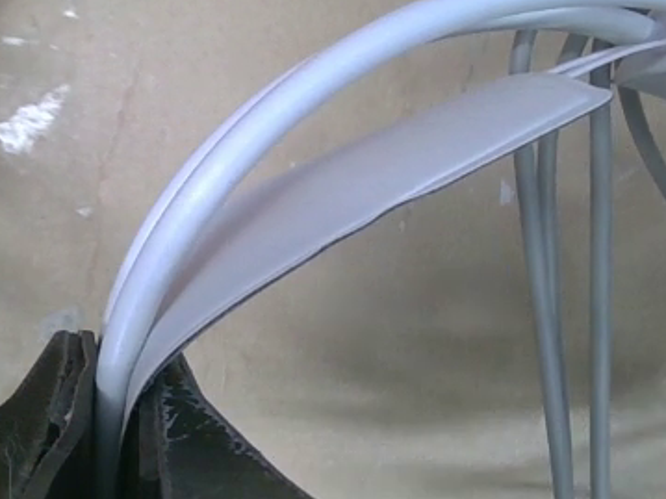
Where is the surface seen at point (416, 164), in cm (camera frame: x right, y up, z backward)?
(1.2, 1.3, -12.3)

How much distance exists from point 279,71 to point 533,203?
0.097 m

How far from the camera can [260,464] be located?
0.090 meters

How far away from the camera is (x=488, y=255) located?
270mm

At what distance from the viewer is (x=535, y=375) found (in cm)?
28.0

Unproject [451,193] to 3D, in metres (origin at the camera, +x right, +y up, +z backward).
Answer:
(0.036, 0.018, -0.265)

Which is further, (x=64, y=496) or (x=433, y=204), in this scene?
(x=433, y=204)

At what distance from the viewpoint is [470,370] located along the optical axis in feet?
0.910

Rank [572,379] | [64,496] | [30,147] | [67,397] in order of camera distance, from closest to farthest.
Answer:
[64,496]
[67,397]
[30,147]
[572,379]

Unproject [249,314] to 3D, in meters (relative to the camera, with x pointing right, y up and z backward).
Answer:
(-0.029, -0.021, -0.266)

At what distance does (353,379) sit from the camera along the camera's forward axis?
27.4 centimetres

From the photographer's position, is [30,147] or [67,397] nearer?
[67,397]

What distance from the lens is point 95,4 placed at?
0.792 feet

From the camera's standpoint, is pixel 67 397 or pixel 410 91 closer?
pixel 67 397

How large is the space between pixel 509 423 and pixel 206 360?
0.333 feet

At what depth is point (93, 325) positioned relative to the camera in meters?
0.261

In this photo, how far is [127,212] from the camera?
0.255m

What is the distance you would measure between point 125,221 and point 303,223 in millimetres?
151

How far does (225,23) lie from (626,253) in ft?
0.478

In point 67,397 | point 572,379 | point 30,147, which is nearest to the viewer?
point 67,397

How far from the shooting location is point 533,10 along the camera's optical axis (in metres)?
0.122

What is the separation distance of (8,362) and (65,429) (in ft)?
0.613

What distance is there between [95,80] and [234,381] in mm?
110
